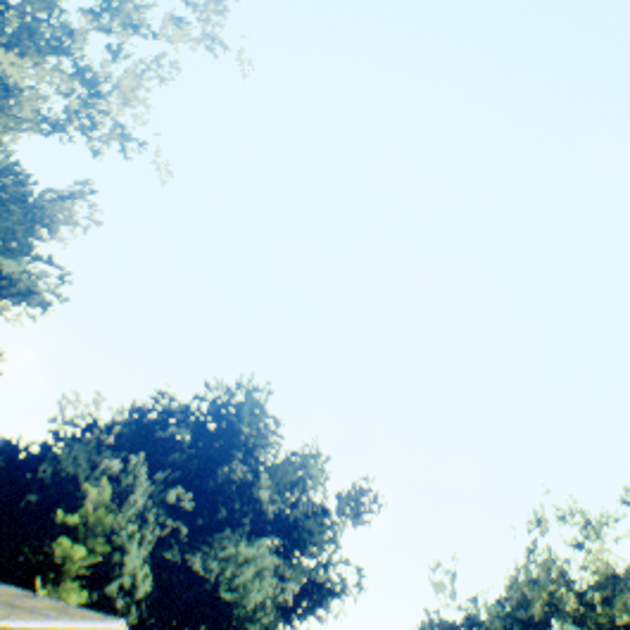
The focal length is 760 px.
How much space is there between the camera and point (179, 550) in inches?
2550

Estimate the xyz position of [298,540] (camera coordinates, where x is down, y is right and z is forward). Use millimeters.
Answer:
(16814, -705, 65846)

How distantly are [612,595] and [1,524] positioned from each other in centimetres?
4312

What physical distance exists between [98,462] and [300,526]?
15958mm

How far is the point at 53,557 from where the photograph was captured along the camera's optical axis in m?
50.5

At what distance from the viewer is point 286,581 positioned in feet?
201

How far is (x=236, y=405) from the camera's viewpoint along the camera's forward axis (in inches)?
2696

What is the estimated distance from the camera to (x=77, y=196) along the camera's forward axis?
2324 inches

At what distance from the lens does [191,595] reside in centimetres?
5745

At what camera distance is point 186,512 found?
62.1m

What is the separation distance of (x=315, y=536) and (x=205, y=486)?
9.44 metres

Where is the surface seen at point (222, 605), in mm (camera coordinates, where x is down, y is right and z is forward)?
(18009, -5490, 56148)

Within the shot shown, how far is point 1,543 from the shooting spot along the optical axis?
64.7 meters

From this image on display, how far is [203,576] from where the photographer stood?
62.2m

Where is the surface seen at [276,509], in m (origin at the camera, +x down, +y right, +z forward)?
(14.23, -2.39, 64.74)
